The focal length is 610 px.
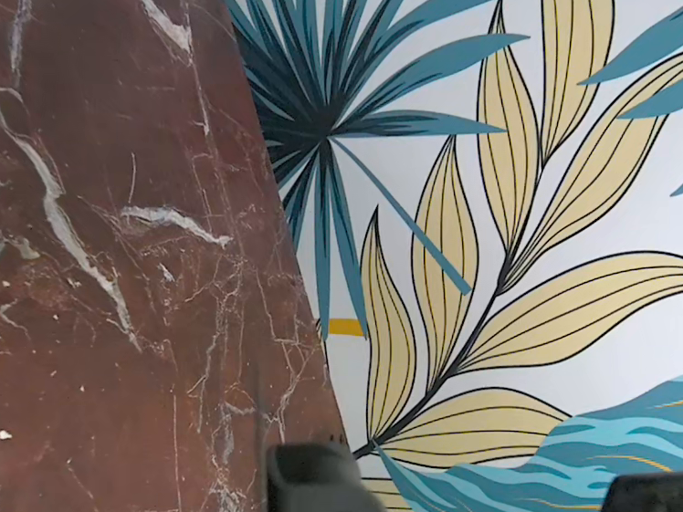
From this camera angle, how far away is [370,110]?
24.01 inches

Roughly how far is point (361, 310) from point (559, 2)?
30.1 centimetres

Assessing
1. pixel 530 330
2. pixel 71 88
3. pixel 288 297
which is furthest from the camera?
pixel 530 330

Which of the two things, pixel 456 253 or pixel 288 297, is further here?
pixel 456 253

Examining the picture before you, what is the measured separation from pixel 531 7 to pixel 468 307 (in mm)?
245

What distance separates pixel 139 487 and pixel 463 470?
1.276 feet

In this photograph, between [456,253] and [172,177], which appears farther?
[456,253]

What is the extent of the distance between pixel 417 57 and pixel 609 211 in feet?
0.692

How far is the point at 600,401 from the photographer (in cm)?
55.8

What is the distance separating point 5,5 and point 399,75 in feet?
1.213

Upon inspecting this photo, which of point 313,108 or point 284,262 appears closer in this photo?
point 284,262

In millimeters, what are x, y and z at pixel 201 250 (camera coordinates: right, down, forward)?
(-97, -2, 419)

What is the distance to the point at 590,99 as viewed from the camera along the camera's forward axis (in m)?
0.554

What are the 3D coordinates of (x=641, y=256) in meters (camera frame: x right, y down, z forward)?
(0.249, 0.005, 0.545)

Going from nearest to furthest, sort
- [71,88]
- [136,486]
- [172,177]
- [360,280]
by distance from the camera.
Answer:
[136,486] < [71,88] < [172,177] < [360,280]

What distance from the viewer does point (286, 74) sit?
0.633 m

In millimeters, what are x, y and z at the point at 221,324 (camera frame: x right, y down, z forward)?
(-83, 45, 413)

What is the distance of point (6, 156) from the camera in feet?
0.896

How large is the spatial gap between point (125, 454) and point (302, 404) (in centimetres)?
22.8

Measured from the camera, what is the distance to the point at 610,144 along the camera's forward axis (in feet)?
1.805

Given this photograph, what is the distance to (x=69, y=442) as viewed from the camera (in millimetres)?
257

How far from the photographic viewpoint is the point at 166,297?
1.183ft

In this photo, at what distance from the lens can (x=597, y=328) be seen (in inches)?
21.92
